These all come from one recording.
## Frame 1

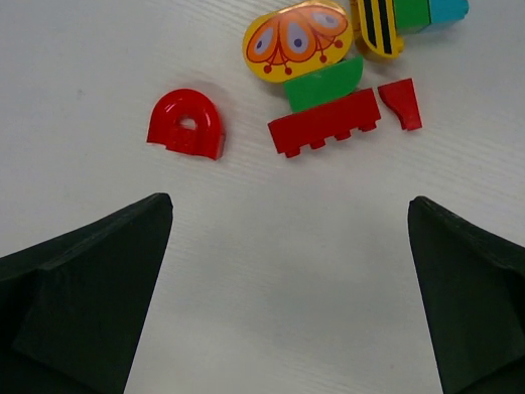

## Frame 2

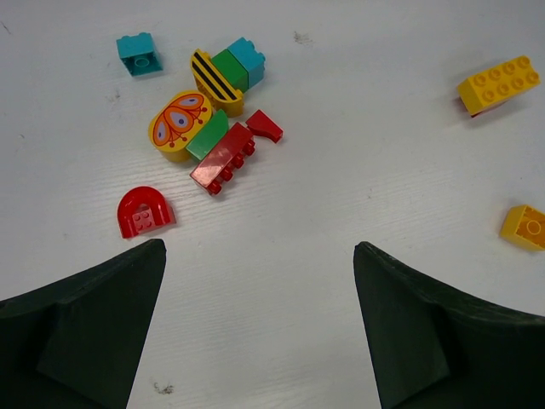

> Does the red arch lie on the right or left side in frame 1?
Left
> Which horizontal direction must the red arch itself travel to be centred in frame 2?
Right
